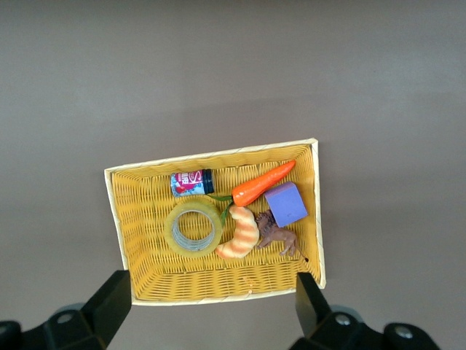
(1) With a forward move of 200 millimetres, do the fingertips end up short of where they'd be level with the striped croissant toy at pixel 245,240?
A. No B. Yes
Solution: B
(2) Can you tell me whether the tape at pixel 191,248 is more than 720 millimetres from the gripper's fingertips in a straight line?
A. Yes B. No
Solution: B
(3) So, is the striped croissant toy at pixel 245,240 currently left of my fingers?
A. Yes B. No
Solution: B
